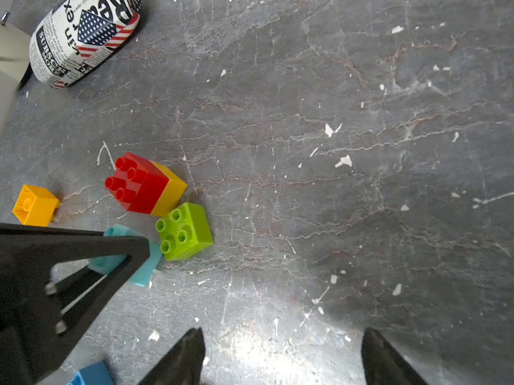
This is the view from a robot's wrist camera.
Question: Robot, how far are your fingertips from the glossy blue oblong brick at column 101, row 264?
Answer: 13.7 cm

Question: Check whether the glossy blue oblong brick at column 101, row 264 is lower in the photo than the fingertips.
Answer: no

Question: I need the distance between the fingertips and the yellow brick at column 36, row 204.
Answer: 29.9 cm

